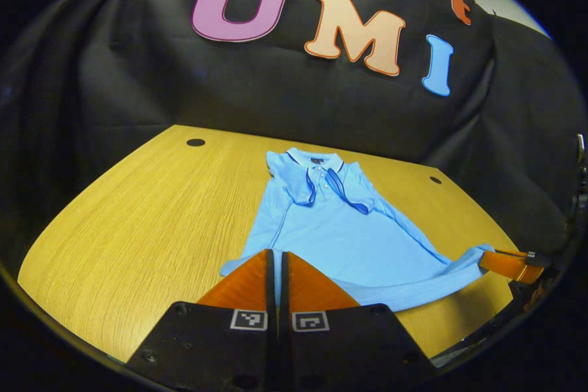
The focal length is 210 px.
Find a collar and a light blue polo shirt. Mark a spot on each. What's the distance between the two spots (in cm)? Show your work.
Collar: pixel (306, 156), depth ≈ 56.6 cm
Light blue polo shirt: pixel (326, 219), depth ≈ 35.2 cm
Gap in the image plane ≈ 13.9 cm
Depth gap = 56.6 − 35.2 = 21.4 cm
Distance = √(gap in the image plane² + depth gap²) = √(13.9² + 21.4²) = 25.5 cm
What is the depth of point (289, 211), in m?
0.357
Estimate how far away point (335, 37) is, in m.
0.491
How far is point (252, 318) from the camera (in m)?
0.065
